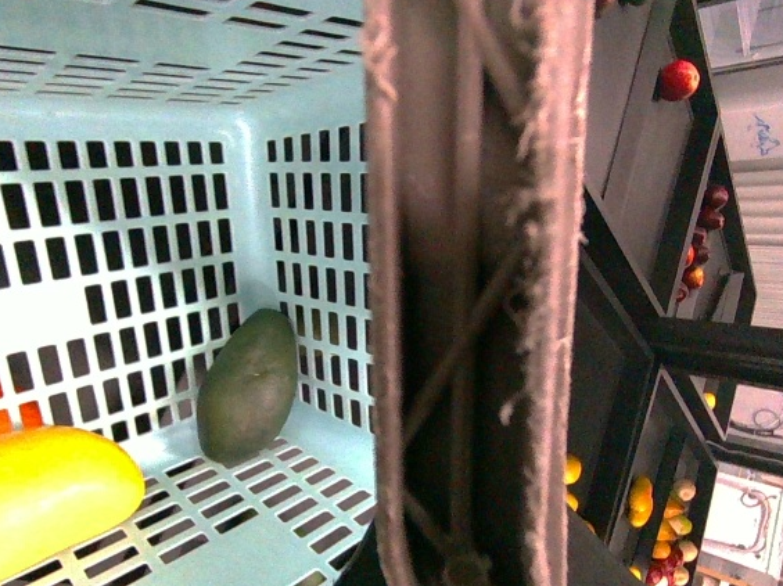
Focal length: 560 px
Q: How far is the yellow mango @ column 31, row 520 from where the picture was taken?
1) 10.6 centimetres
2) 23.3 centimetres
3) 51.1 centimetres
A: 2) 23.3 centimetres
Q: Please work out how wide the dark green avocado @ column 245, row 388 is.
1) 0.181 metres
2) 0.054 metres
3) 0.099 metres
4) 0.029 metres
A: 2) 0.054 metres
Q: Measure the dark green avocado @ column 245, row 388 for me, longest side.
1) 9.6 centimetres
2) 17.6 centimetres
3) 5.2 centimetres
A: 1) 9.6 centimetres
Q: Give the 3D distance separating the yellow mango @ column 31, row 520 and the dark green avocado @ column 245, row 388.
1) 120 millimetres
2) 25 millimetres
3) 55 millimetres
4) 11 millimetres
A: 1) 120 millimetres
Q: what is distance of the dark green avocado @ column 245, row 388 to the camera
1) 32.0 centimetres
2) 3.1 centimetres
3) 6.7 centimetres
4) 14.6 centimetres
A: 1) 32.0 centimetres
